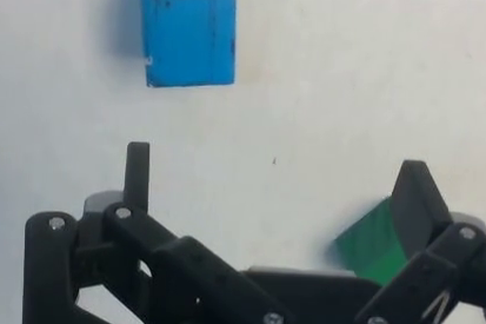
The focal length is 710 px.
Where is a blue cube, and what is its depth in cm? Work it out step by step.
Location: (185, 28)
Endpoints: (141, 31), (235, 31)
Apparent size = 235 - 141 = 94 px
Actual size ≈ 4.9 cm
Depth = focal length · actual size / apparent size = 710 · 4.9 / 94 = 37.0 cm
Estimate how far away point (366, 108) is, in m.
0.463
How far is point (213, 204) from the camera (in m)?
0.494
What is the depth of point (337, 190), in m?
0.496
